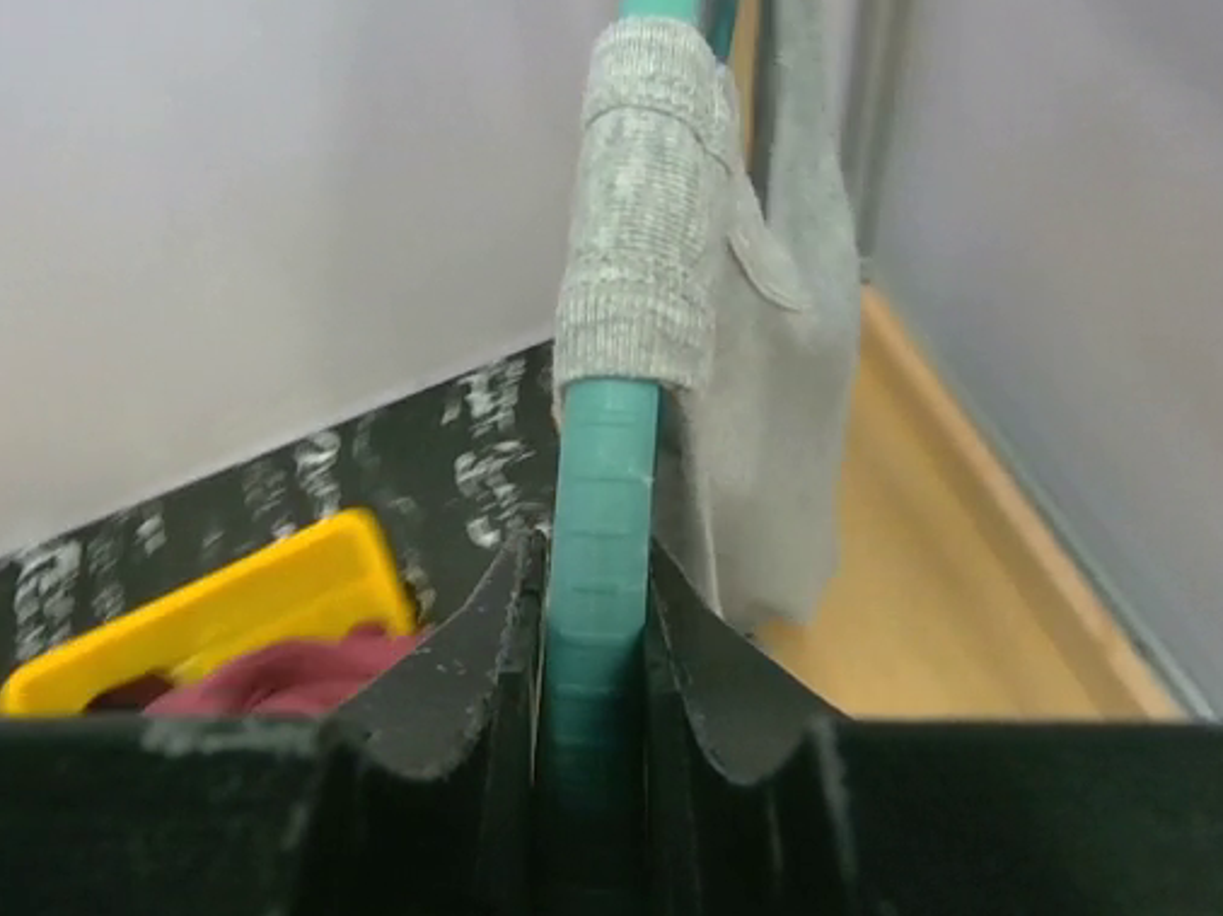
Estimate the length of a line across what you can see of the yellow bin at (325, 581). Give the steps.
Real size ≈ 23.1 cm
Edge pixels: (41, 655), (396, 567)
Size in the image = √((396 − 41)² + (655 − 567)²) = 366 px
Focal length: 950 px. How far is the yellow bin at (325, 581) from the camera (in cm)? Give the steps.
Distance from the camera = focal length × real size ÷ size in the image = 950 × 23.1 ÷ 366 = 60.0 cm
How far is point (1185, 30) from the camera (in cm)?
40.7
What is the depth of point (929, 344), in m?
0.712
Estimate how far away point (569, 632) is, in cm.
10.5
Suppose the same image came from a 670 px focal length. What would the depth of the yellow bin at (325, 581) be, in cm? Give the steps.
Distance from the camera = focal length × real size ÷ size in the image = 670 × 23.1 ÷ 366 = 42.3 cm
